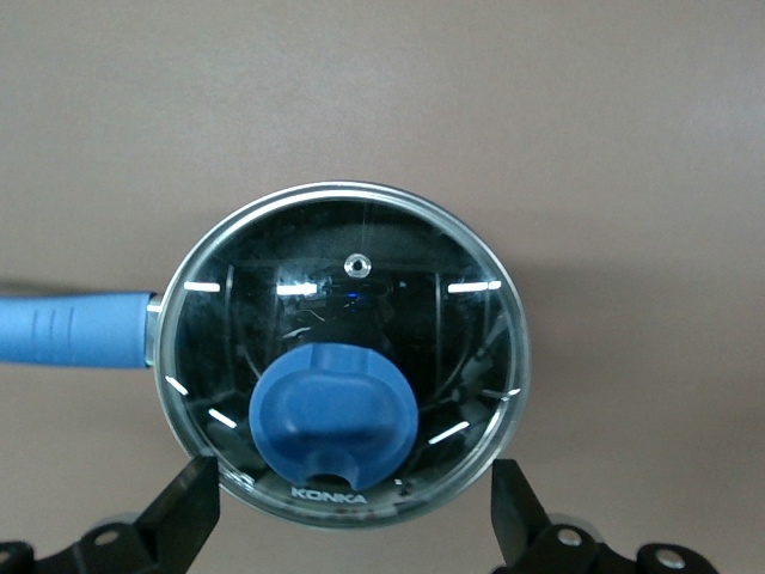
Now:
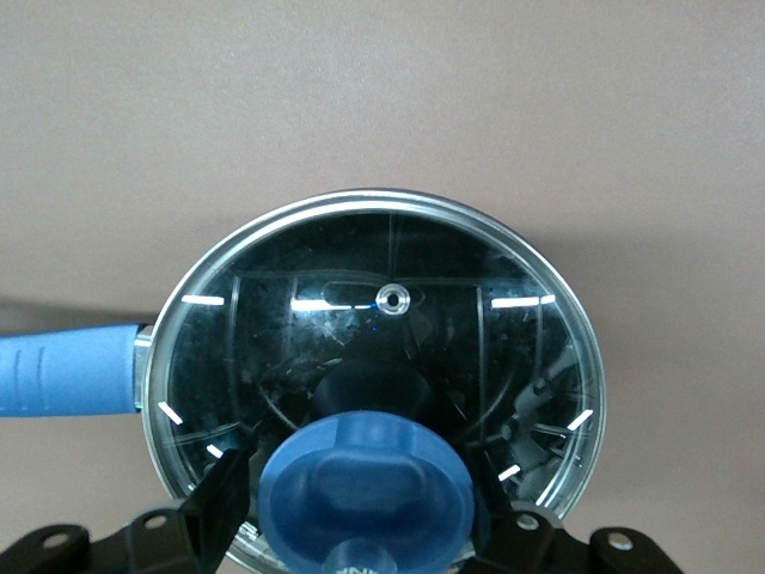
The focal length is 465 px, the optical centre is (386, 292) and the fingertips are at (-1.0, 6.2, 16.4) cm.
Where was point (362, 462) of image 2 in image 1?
[333, 383]
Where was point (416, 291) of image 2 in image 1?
[384, 273]
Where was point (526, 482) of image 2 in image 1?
[472, 434]
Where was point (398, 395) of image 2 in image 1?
[363, 341]
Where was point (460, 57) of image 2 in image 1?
[420, 81]
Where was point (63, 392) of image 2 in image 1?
[87, 346]
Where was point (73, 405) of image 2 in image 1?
[95, 357]
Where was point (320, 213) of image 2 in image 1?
[301, 199]
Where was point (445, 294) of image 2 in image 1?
[409, 280]
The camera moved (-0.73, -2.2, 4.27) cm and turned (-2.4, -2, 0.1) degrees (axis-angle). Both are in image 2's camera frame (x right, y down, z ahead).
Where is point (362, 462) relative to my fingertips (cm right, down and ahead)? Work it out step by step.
Same point in image 1: (333, 383)
Lens distortion: small
With the camera's turn undone = (333, 383) rotated by (2.4, 2, -0.1) degrees = (350, 363)
Parallax in y = 363 - 462 = -99 px
Pixels from centre = 363 - 292 = 71 px
Depth = (focal length × move down - pixels from centre × move ahead) / parallax = (465 × (-2.2) - 71 × 4.27) / (-99) = (-1023 - 303.17) / (-99) = -1326.17 / (-99) = 13.4 cm
Right of the camera = (x - centre x) × depth / focal length = (362 - 386) × 13.4 / 465 = -0.7 cm
Down from the camera = (y - centre y) × depth / focal length = (462 - 292) × 13.4 / 465 = 4.9 cm
Offset = (right, down, depth) - fingertips = (-0.7, 4.9, 13.4) - (-1.0, 6.2, 16.4) = (0.3, -1.3, -3.0) cm
Would the fingertips close on that exact spot? maybe
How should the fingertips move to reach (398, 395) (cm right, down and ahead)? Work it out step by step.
Same point in image 1: (363, 341)
Lens distortion: small
With the camera's turn undone = (363, 341) rotated by (2.4, 2, -0.1) degrees = (379, 321)
Parallax in y = 321 - 395 = -74 px
Pixels from centre = 321 - 292 = 29 px
Depth = (focal length × move down - pixels from centre × move ahead) / parallax = (465 × (-2.2) - 29 × 4.27) / (-74) = (-1023 - 123.83) / (-74) = -1146.83 / (-74) = 15.5 cm
Right of the camera = (x - centre x) × depth / focal length = (398 - 386) × 15.5 / 465 = 0.4 cm
Down from the camera = (y - centre y) × depth / focal length = (395 - 292) × 15.5 / 465 = 3.4 cm
Offset = (right, down, depth) - fingertips = (0.4, 3.4, 15.5) - (-1.0, 6.2, 16.4) = (1.4, -2.8, -0.9) cm
Would the fingertips close on that exact spot? no
